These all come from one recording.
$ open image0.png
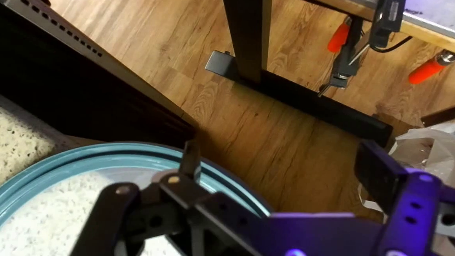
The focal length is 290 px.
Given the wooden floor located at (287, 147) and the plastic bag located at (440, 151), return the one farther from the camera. The wooden floor.
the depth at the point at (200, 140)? 108 cm.
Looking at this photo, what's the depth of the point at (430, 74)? 41 cm.
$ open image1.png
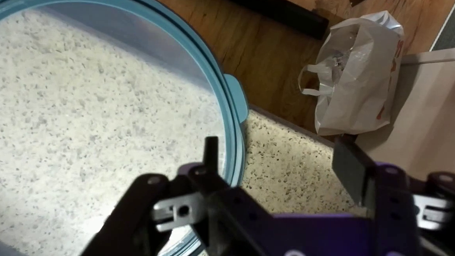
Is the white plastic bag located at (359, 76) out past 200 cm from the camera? No.
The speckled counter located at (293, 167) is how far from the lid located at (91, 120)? 20 cm.
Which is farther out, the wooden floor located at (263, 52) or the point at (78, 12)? The wooden floor located at (263, 52).
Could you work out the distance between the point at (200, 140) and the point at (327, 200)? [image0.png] 50 cm.
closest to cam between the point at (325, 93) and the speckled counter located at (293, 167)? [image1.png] The speckled counter located at (293, 167).
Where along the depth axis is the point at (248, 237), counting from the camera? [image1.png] 8 cm.
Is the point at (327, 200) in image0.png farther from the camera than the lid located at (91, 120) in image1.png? Yes.
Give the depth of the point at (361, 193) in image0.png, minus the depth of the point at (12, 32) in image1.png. 75 cm.
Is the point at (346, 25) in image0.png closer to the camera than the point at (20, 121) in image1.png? No.
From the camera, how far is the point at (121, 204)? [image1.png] 10 cm.
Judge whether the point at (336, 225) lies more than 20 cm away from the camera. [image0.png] No.
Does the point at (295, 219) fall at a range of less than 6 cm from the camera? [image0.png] No.
